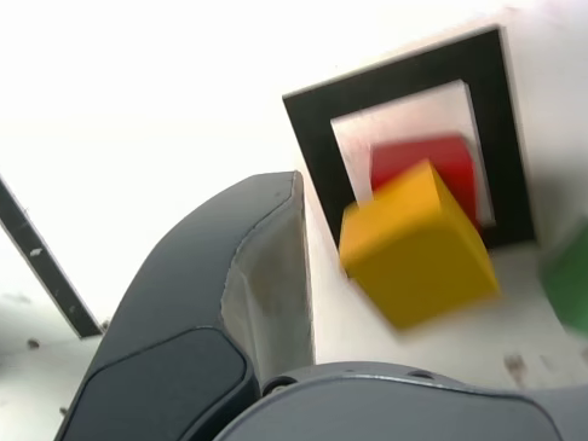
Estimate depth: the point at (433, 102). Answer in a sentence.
Its depth is about 8.2 inches.

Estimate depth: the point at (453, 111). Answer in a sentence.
Its depth is about 8.2 inches.

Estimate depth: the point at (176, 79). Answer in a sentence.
Its depth is about 8.8 inches.

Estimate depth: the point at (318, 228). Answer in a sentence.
Its depth is about 9.7 inches.

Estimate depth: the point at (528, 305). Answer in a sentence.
Its depth is about 9.7 inches.

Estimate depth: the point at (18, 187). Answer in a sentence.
Its depth is about 10.5 inches.

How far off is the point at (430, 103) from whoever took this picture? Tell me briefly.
8.2 inches or so.

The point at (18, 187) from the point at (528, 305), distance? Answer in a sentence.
That's roughly 11.3 inches.

